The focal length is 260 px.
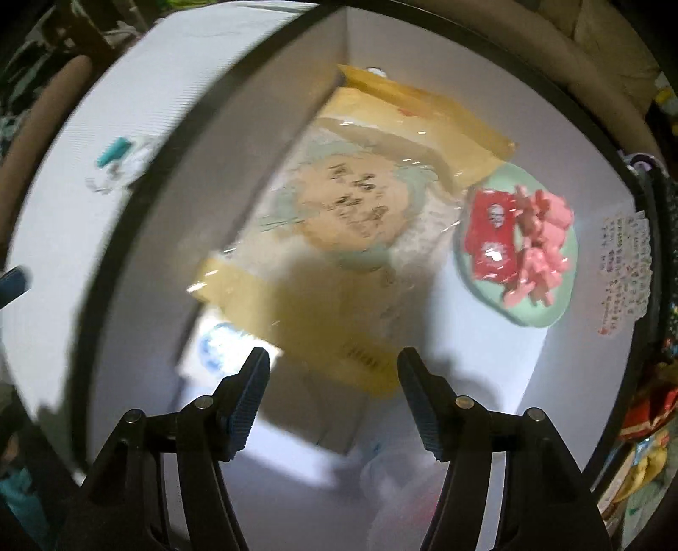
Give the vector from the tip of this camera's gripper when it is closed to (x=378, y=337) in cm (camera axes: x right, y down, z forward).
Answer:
(2.9, 0.1, 4.2)

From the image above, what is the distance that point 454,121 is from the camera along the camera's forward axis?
0.175 meters

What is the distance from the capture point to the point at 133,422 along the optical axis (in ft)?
0.184

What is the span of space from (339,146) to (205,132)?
0.097 meters

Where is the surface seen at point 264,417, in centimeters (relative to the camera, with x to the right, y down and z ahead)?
(-5.2, 10.3, 17.4)

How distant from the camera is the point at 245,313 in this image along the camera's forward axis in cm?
15.9

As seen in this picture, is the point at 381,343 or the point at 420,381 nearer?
the point at 420,381

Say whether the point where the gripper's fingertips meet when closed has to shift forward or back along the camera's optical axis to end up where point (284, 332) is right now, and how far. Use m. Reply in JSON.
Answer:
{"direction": "forward", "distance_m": 0.032}

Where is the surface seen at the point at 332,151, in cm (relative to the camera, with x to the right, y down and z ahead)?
(0.0, -9.4, 17.2)

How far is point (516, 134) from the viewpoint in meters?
0.167

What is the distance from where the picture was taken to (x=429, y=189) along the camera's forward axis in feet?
0.559

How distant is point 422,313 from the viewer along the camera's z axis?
17.8cm

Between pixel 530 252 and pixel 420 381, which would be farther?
pixel 530 252

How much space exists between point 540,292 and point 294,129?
242 millimetres

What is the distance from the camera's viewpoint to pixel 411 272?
17.9 centimetres

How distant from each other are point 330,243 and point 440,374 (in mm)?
124

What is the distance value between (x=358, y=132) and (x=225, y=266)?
0.450 ft

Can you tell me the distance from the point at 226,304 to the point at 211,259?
0.033 m

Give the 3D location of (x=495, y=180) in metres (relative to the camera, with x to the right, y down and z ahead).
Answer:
(0.146, -0.091, 0.189)

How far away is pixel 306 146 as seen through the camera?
0.564 ft

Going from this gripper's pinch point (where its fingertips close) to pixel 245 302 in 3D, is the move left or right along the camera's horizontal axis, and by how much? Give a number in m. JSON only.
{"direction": "left", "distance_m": 0.057}

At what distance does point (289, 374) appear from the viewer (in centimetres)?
17.5

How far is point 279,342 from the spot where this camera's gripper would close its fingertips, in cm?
4.7

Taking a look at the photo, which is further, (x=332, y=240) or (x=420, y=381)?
(x=332, y=240)

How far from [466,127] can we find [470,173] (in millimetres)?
44
